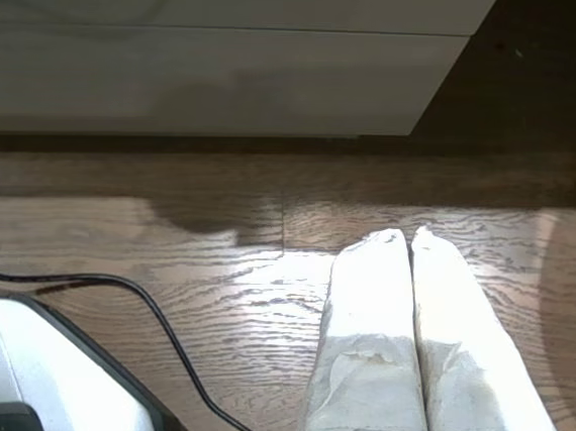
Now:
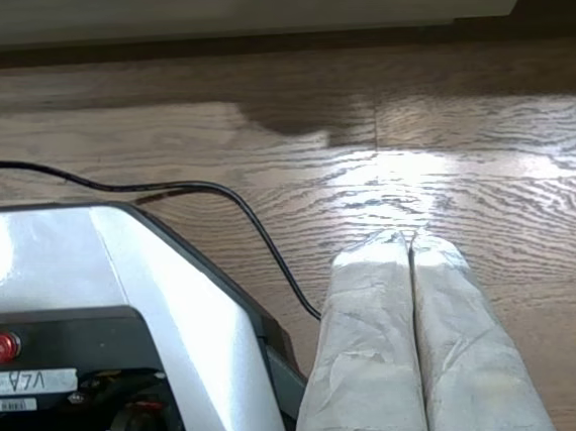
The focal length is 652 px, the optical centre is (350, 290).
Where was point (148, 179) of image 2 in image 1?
[49, 269]
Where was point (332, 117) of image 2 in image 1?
[242, 217]
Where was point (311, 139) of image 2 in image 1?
[220, 238]
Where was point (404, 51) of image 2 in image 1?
[312, 161]
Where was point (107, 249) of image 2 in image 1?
[3, 343]
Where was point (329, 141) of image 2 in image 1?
[238, 240]
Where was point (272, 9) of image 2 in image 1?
[187, 116]
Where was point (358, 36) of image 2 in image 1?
[269, 144]
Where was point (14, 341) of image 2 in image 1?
out of view
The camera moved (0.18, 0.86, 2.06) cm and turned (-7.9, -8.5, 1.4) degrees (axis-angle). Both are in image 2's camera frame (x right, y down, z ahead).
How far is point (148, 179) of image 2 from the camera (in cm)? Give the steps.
In image 1: (49, 269)
Lens distortion: small
Without the rotation = (49, 269) rotated by (7.9, 8.5, -1.4) degrees = (155, 187)
Disparity in y = 187 − 179 = 8 px, too small to triangulate
Estimated depth ≈ 82.4 cm
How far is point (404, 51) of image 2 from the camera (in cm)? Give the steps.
In image 1: (312, 161)
Lens distortion: small
Without the rotation = (312, 161) rotated by (7.9, 8.5, -1.4) degrees = (405, 64)
Disparity in y = 64 − 51 = 13 px
Pixels from centre = 64 − 290 = -226 px
Depth = (focal length × move down − pixels from centre × move ahead) / disparity = (652 × 0.86 − (-226) × 2.06) / 13 = (560.72 − (-465.56)) / 13 = 1026.28 / 13 = 78.9 cm
